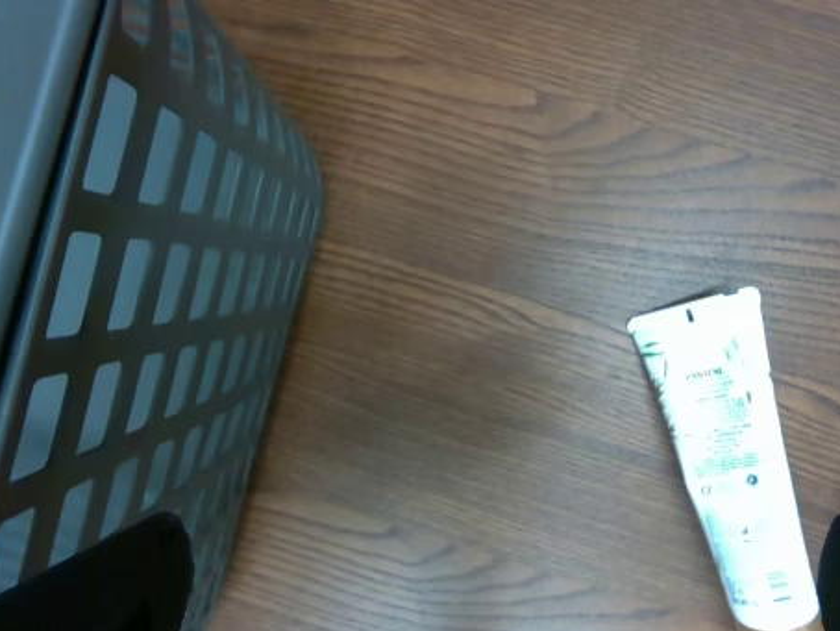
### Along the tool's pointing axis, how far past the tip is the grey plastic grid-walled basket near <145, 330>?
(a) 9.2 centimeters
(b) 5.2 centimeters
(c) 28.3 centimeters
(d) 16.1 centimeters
a

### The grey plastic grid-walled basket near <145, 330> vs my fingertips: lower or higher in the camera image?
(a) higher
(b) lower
a

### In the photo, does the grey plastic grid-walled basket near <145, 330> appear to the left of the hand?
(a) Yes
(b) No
a

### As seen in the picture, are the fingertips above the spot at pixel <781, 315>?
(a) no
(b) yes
a

